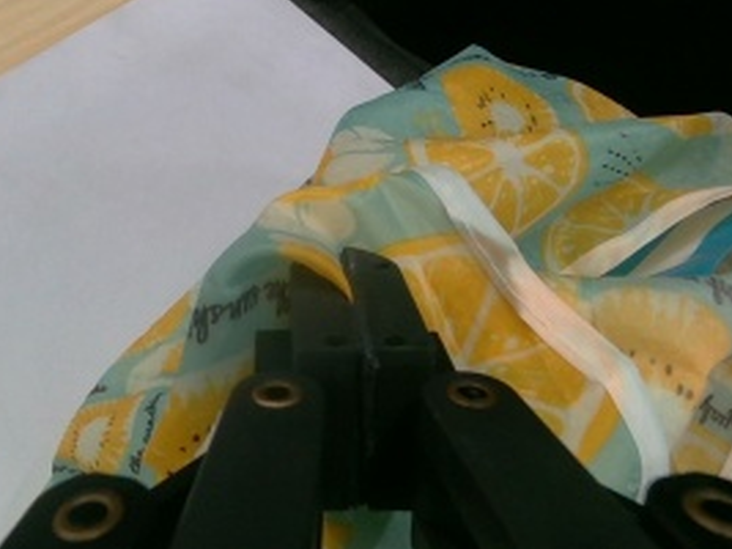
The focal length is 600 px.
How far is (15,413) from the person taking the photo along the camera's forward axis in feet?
0.902

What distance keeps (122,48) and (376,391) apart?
0.385 metres

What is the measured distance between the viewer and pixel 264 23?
0.449m

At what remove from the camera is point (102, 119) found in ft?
1.168

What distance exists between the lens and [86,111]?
0.353 meters

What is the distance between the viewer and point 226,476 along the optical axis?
0.057m

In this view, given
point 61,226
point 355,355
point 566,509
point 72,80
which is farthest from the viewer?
point 72,80

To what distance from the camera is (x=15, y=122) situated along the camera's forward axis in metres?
0.329

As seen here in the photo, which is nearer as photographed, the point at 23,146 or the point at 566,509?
the point at 566,509

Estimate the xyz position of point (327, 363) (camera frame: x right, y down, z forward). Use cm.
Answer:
(-0.5, 1.2, 8.0)

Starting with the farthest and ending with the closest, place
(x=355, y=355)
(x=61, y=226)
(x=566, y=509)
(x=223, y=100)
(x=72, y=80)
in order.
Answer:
(x=223, y=100), (x=72, y=80), (x=61, y=226), (x=355, y=355), (x=566, y=509)

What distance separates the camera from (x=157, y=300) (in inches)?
12.98

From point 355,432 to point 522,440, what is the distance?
2.4 centimetres

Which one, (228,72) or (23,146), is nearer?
(23,146)

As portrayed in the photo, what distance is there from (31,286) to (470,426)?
30.2 cm

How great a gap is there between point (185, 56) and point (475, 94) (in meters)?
0.290

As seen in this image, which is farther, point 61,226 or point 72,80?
point 72,80

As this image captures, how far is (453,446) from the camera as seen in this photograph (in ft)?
0.210

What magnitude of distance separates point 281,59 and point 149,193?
16.0 cm

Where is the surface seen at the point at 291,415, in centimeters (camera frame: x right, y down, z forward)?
(-0.9, 1.6, 6.7)

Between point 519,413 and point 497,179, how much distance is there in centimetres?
6.5

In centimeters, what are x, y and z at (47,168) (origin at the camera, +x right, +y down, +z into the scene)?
(-18.8, -6.2, 32.8)

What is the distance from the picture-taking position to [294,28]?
460 millimetres
